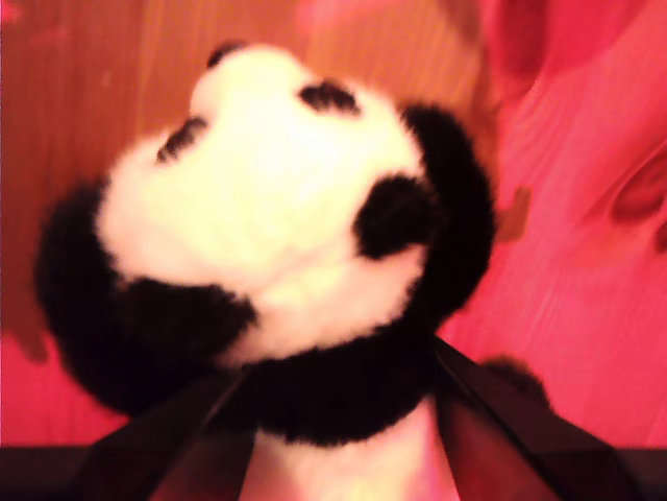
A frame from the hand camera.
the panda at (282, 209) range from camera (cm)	9.3
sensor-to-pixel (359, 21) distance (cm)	13.5
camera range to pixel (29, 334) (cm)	13.6
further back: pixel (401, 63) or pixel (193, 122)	pixel (401, 63)
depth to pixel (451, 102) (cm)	15.3
